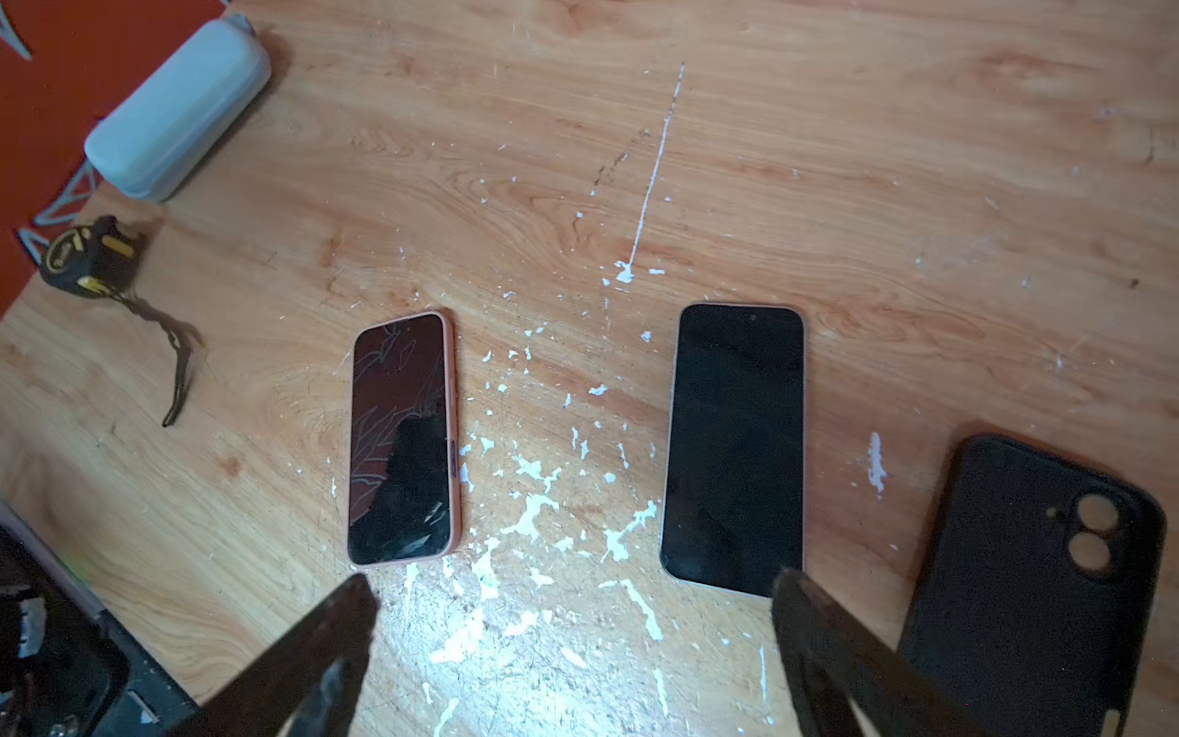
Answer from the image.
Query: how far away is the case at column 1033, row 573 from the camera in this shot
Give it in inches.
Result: 7.5
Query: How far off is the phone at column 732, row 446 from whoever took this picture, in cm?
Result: 22.7
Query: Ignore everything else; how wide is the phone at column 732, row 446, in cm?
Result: 7.0
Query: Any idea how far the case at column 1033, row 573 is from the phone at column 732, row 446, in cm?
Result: 13.8
